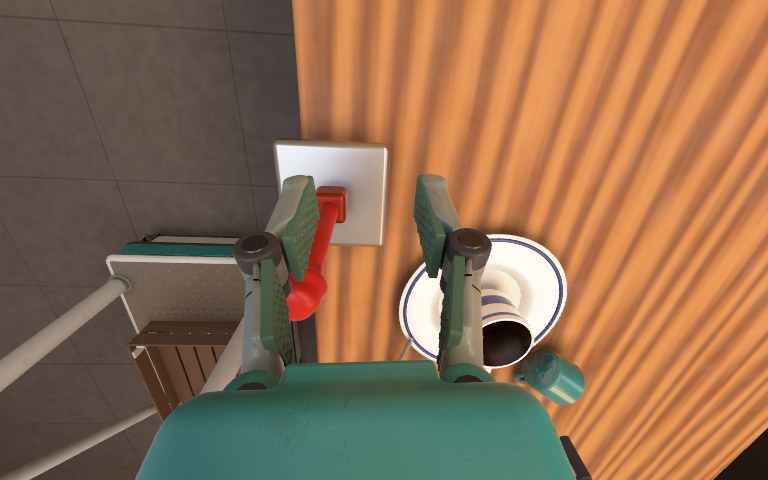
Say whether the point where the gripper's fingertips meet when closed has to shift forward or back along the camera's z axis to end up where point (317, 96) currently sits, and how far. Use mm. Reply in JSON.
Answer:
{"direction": "forward", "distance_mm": 212}

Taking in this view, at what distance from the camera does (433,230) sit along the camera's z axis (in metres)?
0.110

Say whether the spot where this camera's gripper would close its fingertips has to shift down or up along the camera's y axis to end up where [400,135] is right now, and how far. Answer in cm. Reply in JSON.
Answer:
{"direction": "up", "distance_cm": 11.9}

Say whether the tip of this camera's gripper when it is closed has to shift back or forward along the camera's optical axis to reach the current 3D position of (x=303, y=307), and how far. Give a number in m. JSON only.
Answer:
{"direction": "forward", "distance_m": 0.040}

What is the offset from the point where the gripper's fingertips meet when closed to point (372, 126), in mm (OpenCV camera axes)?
(-6, -128, 229)

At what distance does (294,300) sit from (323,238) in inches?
3.05

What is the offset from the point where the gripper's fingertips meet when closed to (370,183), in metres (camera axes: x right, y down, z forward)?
(-0.007, -0.052, 0.205)

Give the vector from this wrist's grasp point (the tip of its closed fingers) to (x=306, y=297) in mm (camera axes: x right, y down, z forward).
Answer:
(-37, 46, 38)

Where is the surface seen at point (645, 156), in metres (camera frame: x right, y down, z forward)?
(0.349, -0.111, 0.394)

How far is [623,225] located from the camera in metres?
0.440

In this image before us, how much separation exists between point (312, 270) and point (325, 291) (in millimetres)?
16

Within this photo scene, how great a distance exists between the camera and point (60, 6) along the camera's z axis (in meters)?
0.885

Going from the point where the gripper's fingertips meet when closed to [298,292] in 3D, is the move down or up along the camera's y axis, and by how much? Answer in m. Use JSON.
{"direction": "down", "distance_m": 0.043}

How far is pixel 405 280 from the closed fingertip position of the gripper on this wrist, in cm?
34.7

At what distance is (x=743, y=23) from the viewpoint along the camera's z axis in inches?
12.98

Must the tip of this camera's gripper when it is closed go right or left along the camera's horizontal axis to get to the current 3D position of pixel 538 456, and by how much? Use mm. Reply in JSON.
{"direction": "right", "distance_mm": 32}

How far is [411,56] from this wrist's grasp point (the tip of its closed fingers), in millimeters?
280

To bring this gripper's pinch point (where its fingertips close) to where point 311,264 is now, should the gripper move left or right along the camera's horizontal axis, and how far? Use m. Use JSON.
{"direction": "left", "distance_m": 0.043}

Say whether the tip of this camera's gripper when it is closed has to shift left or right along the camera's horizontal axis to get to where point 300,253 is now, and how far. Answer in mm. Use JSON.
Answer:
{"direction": "left", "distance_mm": 24}
